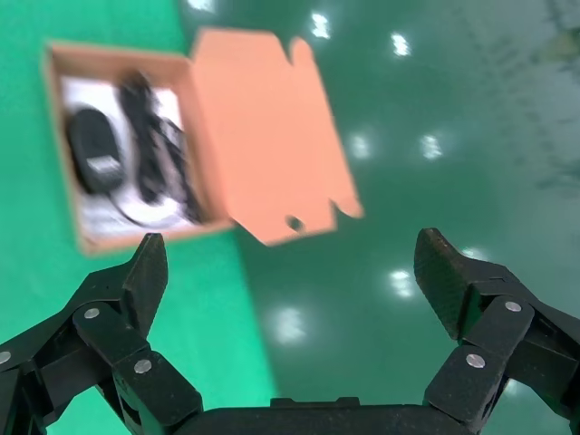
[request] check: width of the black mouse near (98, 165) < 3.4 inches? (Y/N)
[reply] Y.
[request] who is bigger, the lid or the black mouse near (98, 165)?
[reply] The lid.
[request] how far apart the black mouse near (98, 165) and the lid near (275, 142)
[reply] 9.6 inches.
